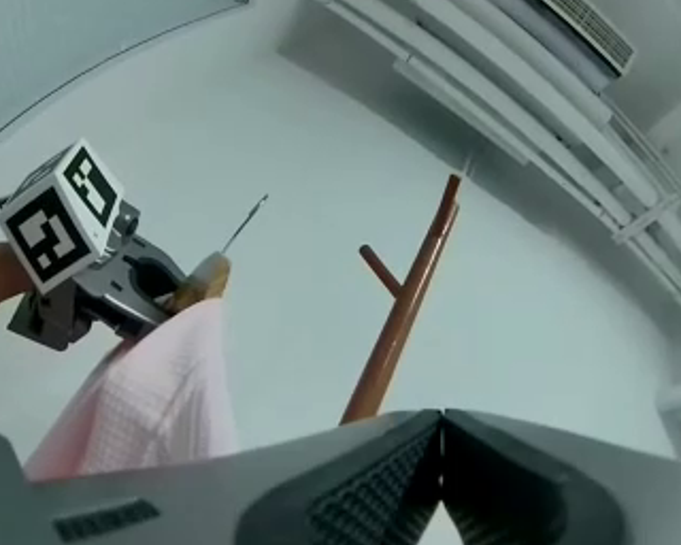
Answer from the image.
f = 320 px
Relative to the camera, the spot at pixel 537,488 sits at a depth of 55 mm.
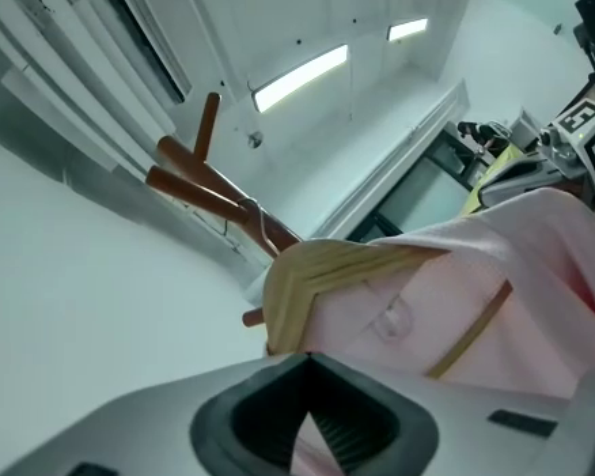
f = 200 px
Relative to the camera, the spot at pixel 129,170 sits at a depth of 910 mm.
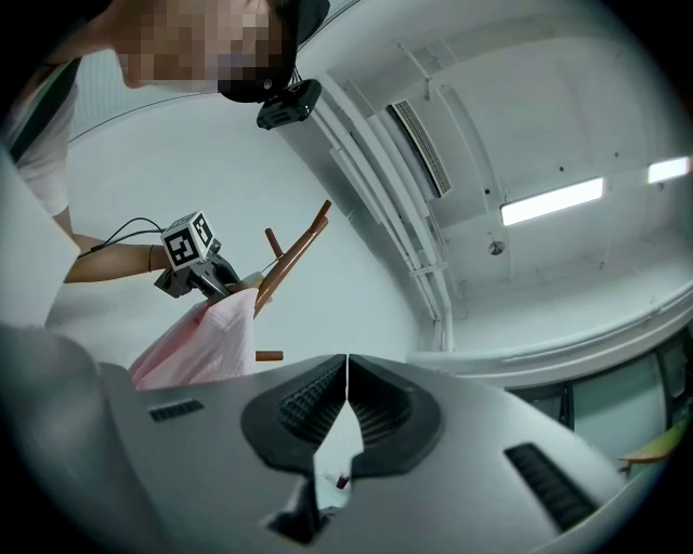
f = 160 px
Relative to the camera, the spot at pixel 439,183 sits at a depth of 1045 mm.
